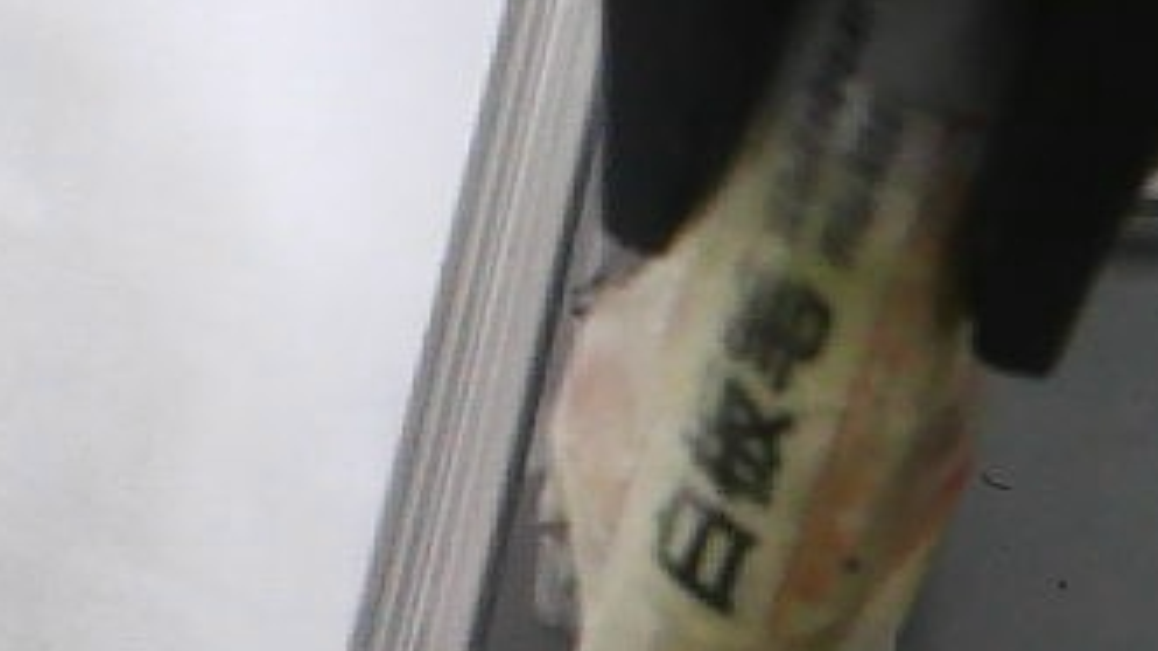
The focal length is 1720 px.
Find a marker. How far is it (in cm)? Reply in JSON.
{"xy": [764, 400], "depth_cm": 9.8}
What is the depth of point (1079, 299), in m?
0.092
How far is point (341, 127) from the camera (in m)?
0.262
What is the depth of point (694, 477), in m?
0.102
